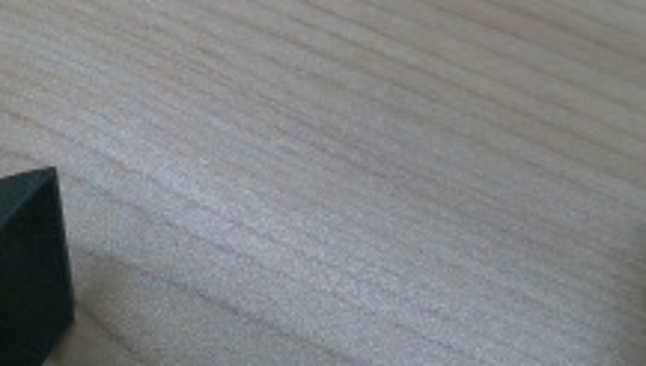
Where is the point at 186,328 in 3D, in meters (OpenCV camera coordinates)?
(-0.020, 0.021, 0.097)

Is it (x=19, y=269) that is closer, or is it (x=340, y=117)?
(x=19, y=269)

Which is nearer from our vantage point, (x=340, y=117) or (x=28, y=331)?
(x=28, y=331)

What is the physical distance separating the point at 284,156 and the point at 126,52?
0.036m

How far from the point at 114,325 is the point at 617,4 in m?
0.105

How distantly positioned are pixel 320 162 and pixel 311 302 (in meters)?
0.023

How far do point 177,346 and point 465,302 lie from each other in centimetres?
4.3

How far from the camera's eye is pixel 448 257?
0.101m

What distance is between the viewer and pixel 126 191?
105mm

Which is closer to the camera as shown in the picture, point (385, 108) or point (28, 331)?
point (28, 331)

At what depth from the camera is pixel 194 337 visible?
9.6 cm

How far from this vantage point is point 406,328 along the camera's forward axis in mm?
97

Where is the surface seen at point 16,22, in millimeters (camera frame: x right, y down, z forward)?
(-57, -30, 119)

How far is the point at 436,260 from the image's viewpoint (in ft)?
0.330

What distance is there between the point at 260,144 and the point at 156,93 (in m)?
0.021

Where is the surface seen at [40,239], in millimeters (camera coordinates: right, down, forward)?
(-33, 7, 77)

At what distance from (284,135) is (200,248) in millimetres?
23

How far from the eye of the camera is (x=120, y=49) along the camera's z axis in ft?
0.381

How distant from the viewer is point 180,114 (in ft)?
0.364

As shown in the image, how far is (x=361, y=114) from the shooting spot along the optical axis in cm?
11.1

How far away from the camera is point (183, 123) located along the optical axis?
0.361 feet
